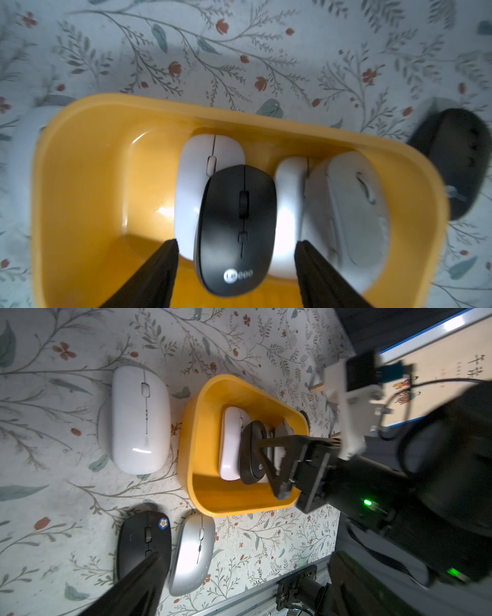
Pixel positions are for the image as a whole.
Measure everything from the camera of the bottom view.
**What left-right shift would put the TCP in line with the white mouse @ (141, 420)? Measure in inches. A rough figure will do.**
About 4 in left, I think.

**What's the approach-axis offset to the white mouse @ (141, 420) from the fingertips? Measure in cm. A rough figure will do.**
12 cm.

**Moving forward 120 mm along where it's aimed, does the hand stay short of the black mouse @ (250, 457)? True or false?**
True.

